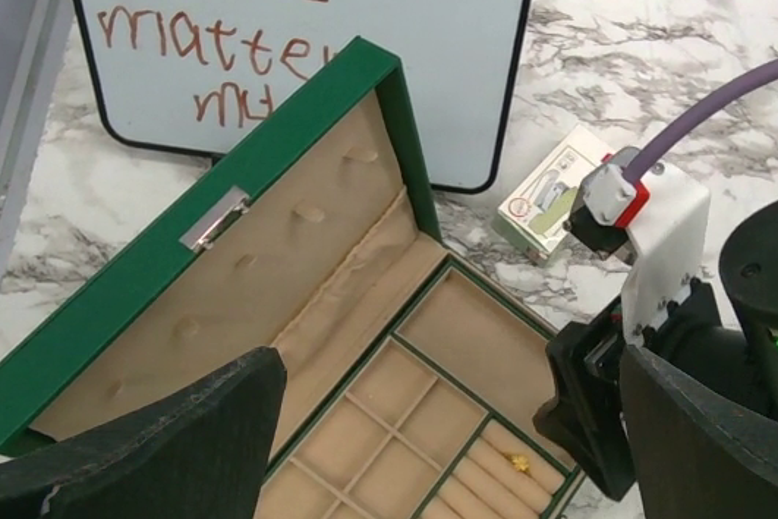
Poking the box lid at (2, 405) so it moves toward the image's vertical centre line: right or left side?

Left.

To drop the box lid at (2, 405) out of the shot soonest, which way should the camera pan, right or left?

Right.

